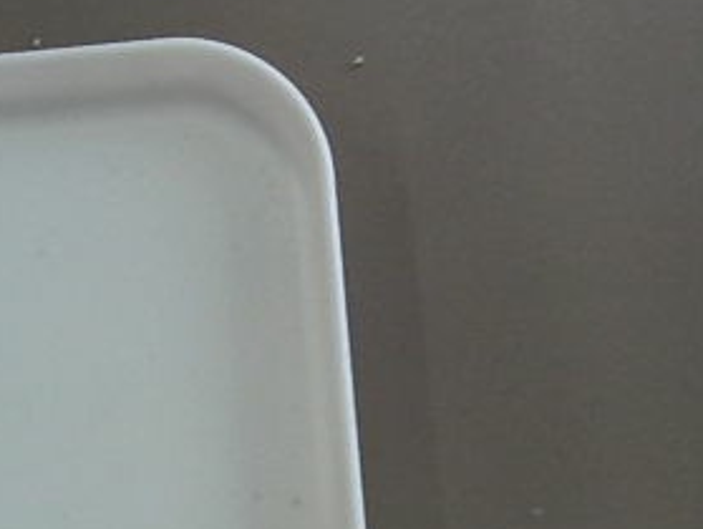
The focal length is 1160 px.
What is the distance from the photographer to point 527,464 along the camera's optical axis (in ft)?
0.843

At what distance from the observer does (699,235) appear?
0.873 feet

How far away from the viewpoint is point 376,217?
0.267 m

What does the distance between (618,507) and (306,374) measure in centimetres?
7.4

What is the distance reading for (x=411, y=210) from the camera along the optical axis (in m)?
0.267

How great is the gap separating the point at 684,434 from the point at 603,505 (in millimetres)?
23

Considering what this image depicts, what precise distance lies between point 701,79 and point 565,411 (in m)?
0.082

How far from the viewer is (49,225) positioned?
10.47 inches

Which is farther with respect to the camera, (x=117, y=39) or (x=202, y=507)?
(x=117, y=39)

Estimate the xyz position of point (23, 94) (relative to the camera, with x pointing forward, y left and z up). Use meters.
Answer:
(0.271, 0.077, 0.040)

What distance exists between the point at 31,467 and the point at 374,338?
8.2 centimetres

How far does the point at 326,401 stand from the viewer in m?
0.259

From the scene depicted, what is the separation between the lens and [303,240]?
26.5 cm

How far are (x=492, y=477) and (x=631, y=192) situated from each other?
2.80 inches

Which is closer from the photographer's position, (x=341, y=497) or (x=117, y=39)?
(x=341, y=497)

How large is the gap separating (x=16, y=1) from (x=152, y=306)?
0.082 m

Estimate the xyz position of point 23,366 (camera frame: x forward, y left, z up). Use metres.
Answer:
(0.260, 0.075, -0.023)

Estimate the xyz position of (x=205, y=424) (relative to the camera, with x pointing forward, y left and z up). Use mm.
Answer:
(258, 33, -36)

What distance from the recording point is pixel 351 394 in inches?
10.11

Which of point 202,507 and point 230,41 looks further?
point 230,41

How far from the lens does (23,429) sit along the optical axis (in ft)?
0.845
